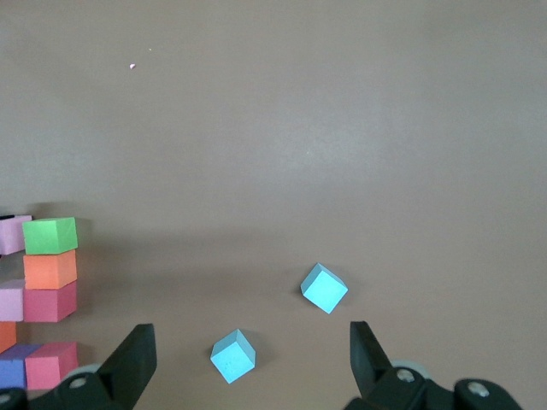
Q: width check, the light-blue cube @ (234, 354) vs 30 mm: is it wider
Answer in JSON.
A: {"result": true}
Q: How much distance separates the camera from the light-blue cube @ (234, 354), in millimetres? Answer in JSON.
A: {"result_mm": 605}
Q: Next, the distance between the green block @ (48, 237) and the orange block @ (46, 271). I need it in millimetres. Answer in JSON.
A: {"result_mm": 63}
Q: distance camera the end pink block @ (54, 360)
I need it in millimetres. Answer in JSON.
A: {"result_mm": 602}
